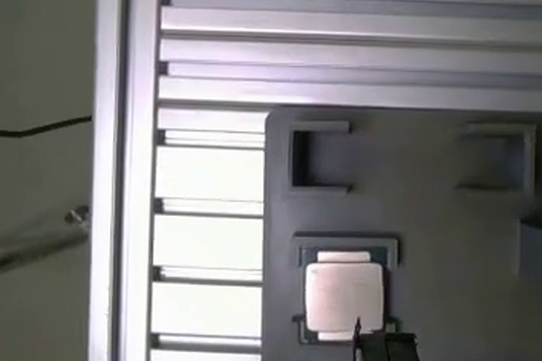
**Width across the cpu, please.**
42 millimeters

